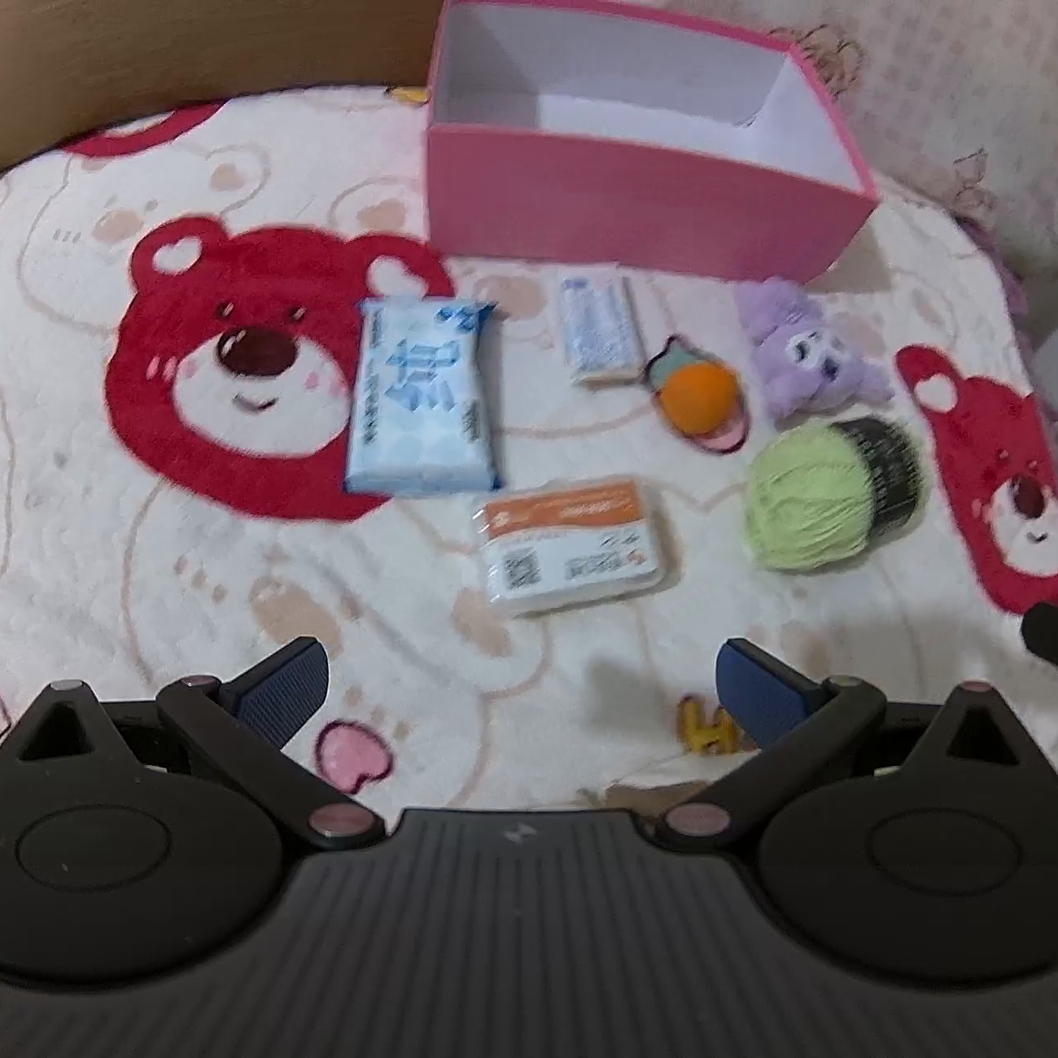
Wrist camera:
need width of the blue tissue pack 7.1 centimeters
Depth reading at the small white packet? 35.0 centimeters
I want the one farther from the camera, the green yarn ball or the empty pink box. the empty pink box
